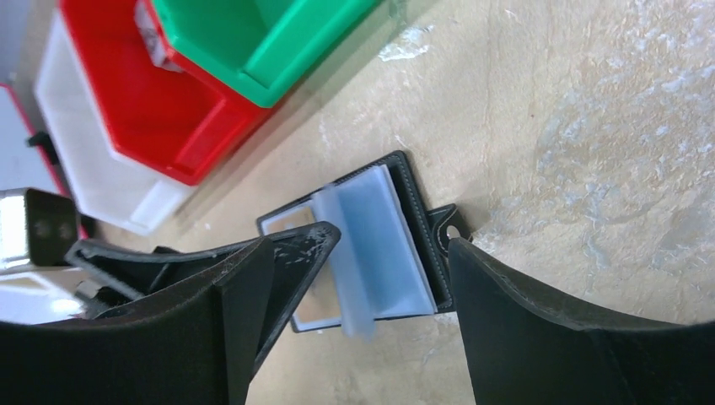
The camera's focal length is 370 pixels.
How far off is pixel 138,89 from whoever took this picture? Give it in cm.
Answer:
That's 30.8 cm.
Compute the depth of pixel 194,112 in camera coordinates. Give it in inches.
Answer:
Somewhere near 12.9 in.
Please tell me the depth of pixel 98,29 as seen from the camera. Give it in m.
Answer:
Estimated at 0.307 m.
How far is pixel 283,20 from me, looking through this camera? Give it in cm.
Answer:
Pixel 283,20 sits about 20.1 cm away.
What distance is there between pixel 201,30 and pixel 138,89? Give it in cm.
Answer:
Approximately 12.9 cm.
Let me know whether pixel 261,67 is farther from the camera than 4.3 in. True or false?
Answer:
True.
